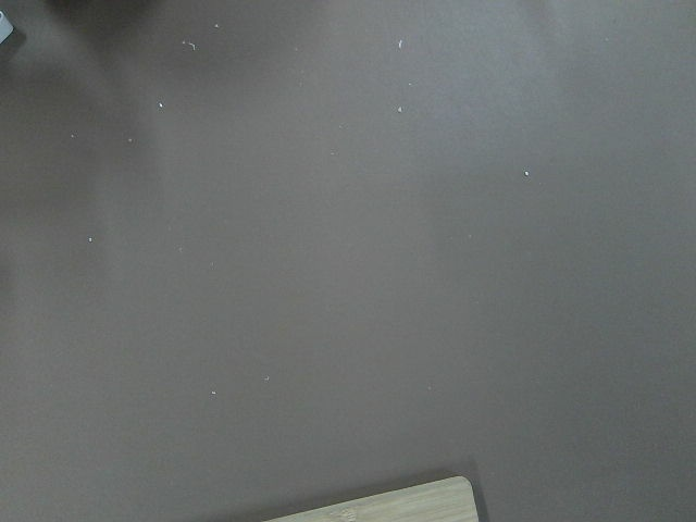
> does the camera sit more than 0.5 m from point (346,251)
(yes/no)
No.
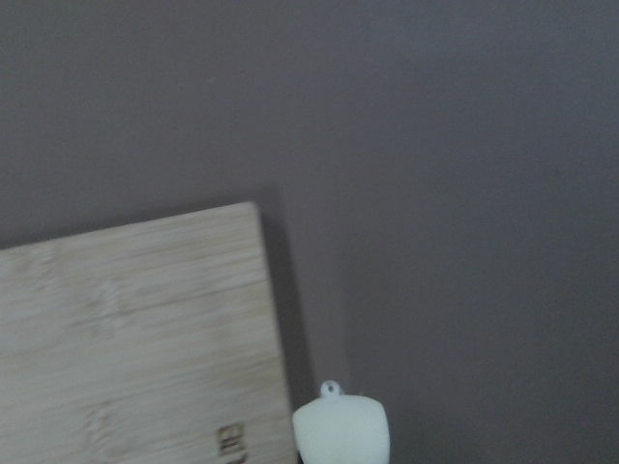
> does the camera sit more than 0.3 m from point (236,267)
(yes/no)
No.
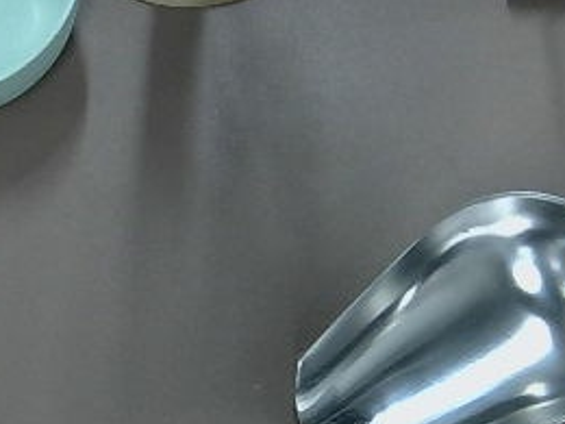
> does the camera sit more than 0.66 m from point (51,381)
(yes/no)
No.
